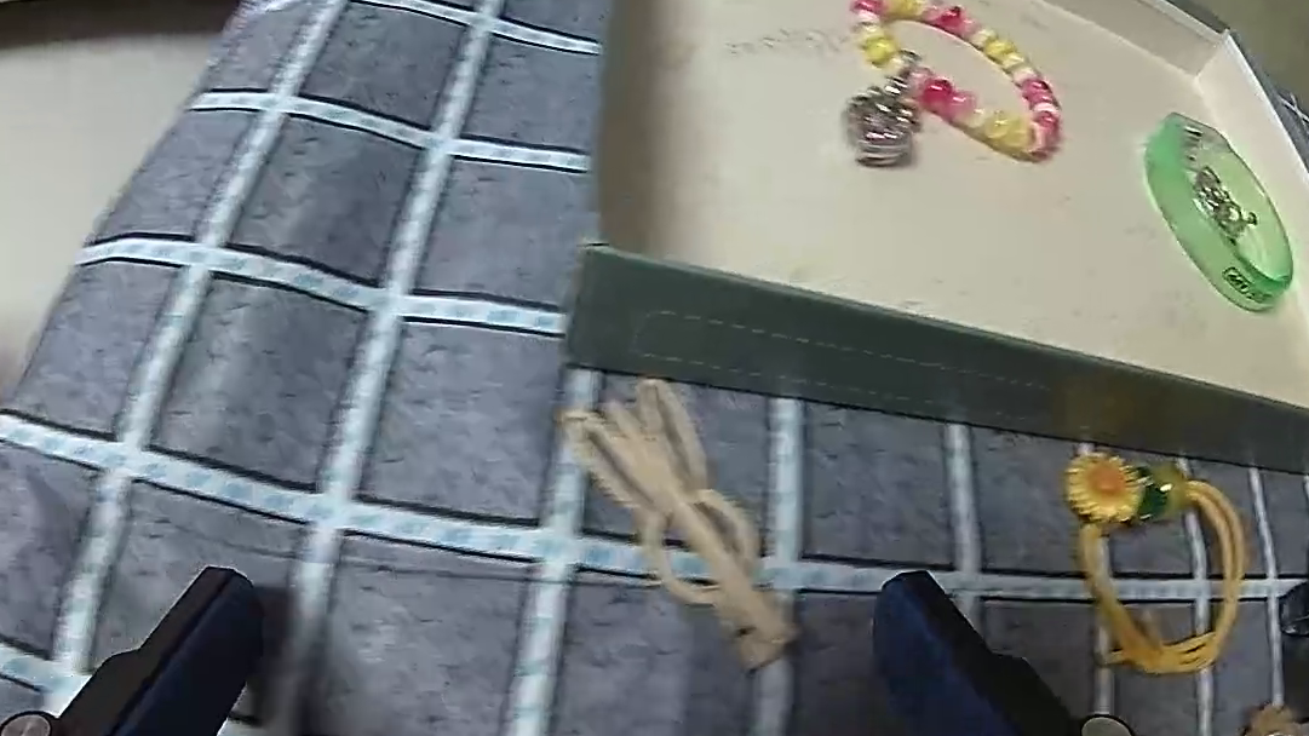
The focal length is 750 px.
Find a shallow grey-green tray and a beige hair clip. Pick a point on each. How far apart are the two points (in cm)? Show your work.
Shallow grey-green tray: pixel (982, 371), depth ~ 11.8 cm
Beige hair clip: pixel (685, 516), depth ~ 12.5 cm
Offset across the image ~ 5.9 cm
Depth offset = 12.5 - 11.8 = 0.7 cm
Total distance = sqrt(offset across the image**2 + depth offset**2) = sqrt(5.9**2 + 0.7**2) = 5.9 cm
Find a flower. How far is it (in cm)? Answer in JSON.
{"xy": [1152, 564], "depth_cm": 12.8}
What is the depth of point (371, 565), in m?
0.117
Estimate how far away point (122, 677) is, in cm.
7.6
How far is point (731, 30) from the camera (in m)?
0.186
